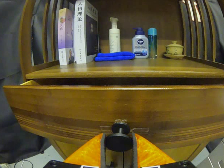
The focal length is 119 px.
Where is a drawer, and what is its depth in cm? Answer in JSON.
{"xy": [129, 105], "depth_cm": 15.7}
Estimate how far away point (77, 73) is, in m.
0.23
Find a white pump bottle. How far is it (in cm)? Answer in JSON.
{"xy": [114, 36], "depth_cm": 41.2}
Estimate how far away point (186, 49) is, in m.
0.47
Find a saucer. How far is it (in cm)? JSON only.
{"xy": [173, 56], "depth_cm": 42.0}
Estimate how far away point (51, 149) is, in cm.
80.0
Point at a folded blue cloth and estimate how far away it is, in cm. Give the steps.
Position in the image: (115, 56)
Endpoints: (95, 57), (135, 55)
Size in the image = sqrt((135 - 95)^2 + (57 - 55)^2) = 40 px
Actual size: about 13.5 cm
Distance from the camera = focal length * actual size / size in the image = 119 * 13.5 / 40 = 40.2 cm
